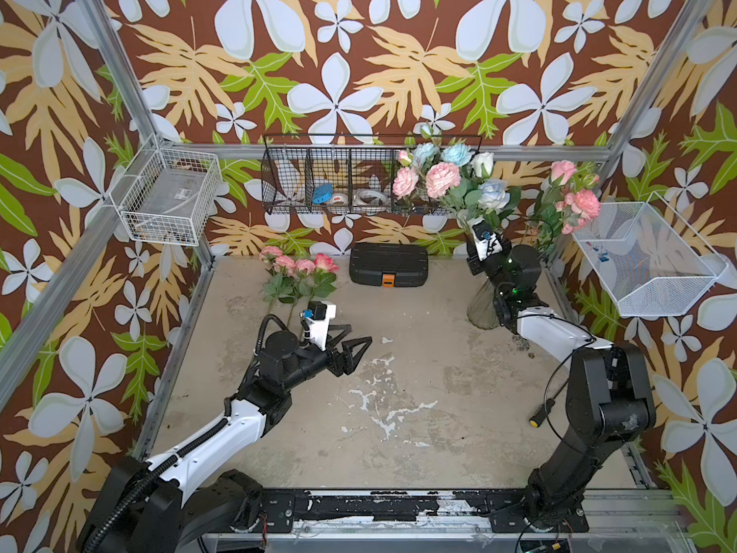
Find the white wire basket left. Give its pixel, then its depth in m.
(167, 197), 0.865 m
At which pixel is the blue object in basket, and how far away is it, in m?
(323, 192), 0.977 m
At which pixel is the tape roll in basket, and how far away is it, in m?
(369, 195), 1.001 m
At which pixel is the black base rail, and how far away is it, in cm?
(274, 511), 75.4 cm
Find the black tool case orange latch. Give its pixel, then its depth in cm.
(388, 265), 115.0 cm
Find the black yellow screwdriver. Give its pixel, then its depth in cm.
(535, 420), 85.9 cm
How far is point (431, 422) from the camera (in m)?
0.88
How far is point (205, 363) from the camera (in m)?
0.98
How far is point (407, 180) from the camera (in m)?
0.76
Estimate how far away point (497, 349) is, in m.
1.01
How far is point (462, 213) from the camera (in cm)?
79.3
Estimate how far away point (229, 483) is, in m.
0.65
